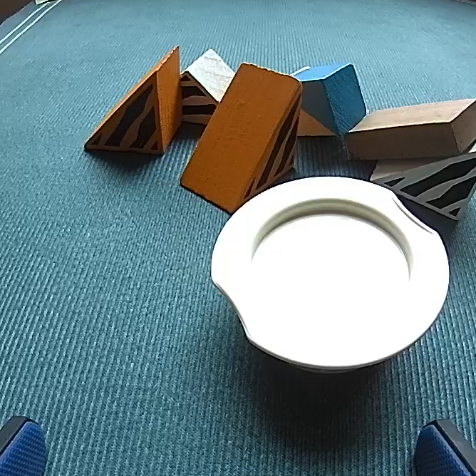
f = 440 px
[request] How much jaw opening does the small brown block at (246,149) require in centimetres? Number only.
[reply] 3.9
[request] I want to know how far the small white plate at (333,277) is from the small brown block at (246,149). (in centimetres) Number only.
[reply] 7.0
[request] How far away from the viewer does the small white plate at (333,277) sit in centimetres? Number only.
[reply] 12.1
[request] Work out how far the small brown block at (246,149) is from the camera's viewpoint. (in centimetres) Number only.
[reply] 16.3
